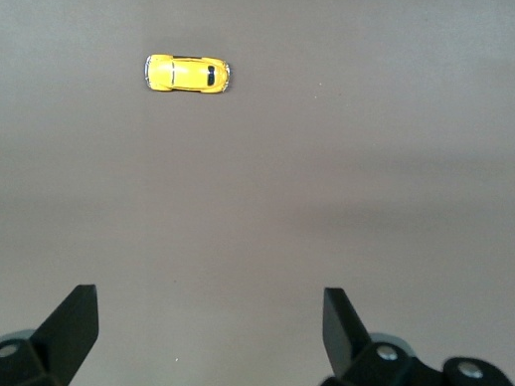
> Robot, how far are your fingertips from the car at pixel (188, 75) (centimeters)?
37.8
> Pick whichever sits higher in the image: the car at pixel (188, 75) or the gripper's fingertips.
the car at pixel (188, 75)
